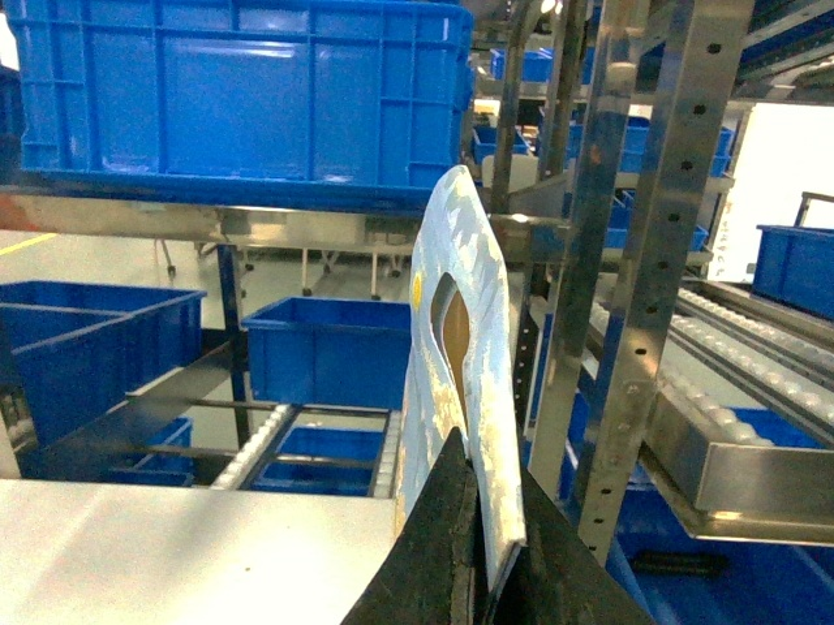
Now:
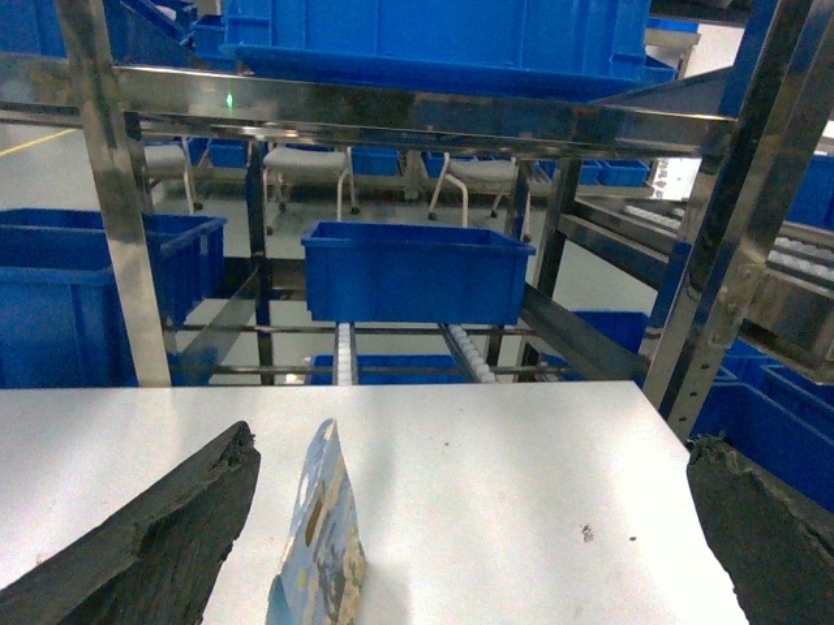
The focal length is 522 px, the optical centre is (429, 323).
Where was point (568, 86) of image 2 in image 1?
[375, 195]
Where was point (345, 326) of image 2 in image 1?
[282, 408]
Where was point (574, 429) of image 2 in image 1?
hidden
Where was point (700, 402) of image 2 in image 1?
[609, 532]
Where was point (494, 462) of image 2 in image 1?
[286, 601]
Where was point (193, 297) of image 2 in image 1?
[149, 371]
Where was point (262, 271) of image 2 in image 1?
[235, 342]
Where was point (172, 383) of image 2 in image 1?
[23, 475]
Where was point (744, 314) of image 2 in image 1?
[642, 435]
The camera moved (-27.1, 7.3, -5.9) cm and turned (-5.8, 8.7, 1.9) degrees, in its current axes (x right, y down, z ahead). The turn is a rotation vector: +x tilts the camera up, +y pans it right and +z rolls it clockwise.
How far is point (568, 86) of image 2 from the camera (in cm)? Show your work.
Match in image 1: (375, 195)
Lens distortion: small
With the camera's turn undone = (375, 195) rotated by (5.8, -8.7, -1.9) degrees = (284, 136)
Disparity in x = 284 − 568 = -284 px
Pixels from centre = 284 − 429 = -145 px
Depth = (focal length × move right − pixels from centre × move ahead) / disparity = (522 × (-27.1) − (-145) × (-5.9)) / (-284) = (-14146.2 − 855.5) / (-284) = -15001.7 / (-284) = 52.8 cm
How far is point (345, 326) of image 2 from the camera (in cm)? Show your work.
Match in image 1: (282, 408)
Lens distortion: small
With the camera's turn undone = (282, 408) rotated by (5.8, -8.7, -1.9) degrees = (197, 364)
Disparity in x = 197 − 345 = -148 px
Pixels from centre = 197 − 429 = -232 px
Depth = (focal length × move right − pixels from centre × move ahead) / disparity = (522 × (-27.1) − (-232) × (-5.9)) / (-148) = (-14146.2 − 1368.8) / (-148) = -15515 / (-148) = 104.8 cm
